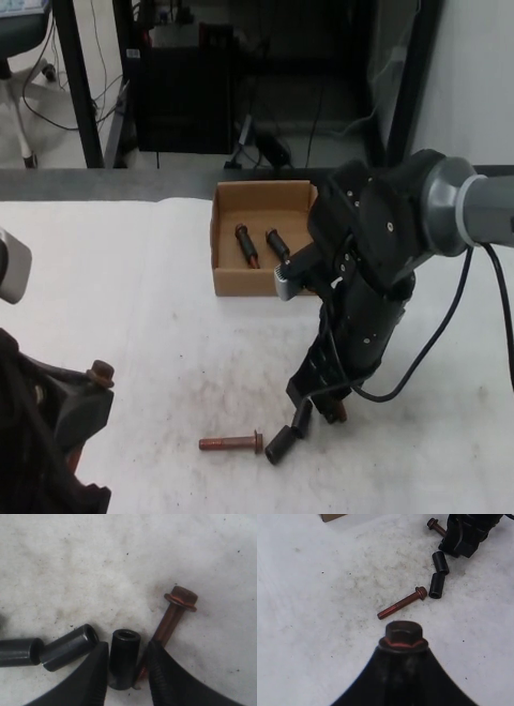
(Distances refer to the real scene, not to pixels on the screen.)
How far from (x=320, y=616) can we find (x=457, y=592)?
191mm

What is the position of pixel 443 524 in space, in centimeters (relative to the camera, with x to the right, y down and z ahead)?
(9.4, -14.0, 43.8)

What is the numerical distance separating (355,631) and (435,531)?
0.681 ft

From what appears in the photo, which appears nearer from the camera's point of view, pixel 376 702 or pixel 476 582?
pixel 376 702

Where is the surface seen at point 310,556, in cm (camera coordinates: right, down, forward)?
(-10.7, -7.8, 39.9)

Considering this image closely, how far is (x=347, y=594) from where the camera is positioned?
14.86 inches

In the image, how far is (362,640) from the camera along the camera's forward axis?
1.157ft

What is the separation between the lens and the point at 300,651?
0.343 meters

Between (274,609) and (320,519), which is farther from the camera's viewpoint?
(320,519)

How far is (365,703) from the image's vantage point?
0.075m

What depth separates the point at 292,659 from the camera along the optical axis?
338mm

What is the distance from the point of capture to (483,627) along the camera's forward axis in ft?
1.210

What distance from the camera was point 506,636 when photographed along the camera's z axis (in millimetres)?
365

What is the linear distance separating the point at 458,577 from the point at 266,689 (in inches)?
11.19

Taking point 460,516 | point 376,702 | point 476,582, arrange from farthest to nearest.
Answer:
point 476,582 → point 460,516 → point 376,702

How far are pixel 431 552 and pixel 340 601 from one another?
15.7 cm

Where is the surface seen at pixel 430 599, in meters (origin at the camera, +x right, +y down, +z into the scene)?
(0.062, -0.015, 0.381)

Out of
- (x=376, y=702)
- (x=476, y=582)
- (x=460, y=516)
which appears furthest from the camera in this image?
(x=476, y=582)

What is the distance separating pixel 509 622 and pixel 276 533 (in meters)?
0.358

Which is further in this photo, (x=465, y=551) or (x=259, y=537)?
(x=259, y=537)

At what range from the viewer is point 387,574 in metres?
0.394

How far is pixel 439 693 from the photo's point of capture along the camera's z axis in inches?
3.13

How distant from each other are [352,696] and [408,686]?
2.9 cm
